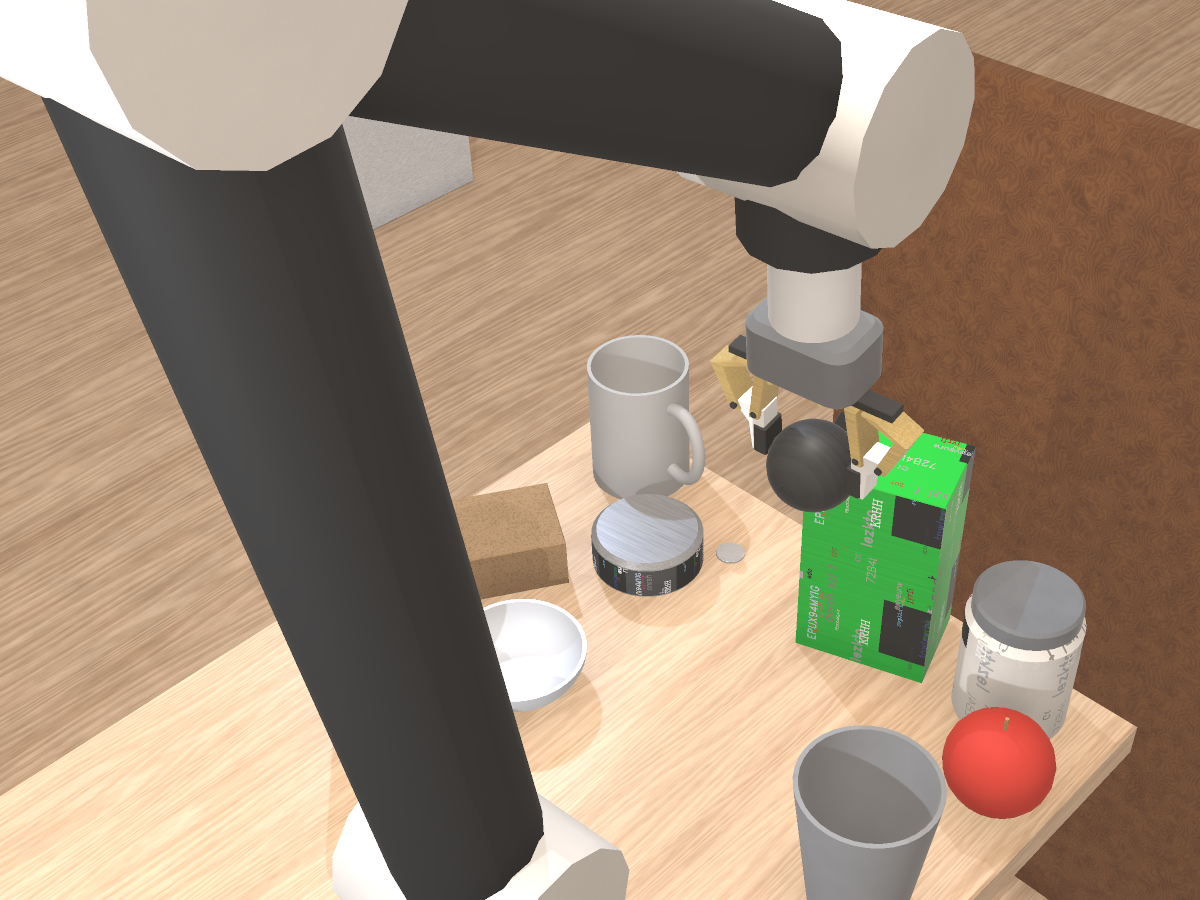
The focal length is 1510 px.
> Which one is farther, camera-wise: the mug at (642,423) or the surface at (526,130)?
mug at (642,423)
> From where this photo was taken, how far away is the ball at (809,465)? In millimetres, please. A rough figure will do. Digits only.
885
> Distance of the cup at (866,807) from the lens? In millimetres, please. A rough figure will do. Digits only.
918
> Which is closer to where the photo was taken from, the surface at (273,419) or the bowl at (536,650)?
surface at (273,419)
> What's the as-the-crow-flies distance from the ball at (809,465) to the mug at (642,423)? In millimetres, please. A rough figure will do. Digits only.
294
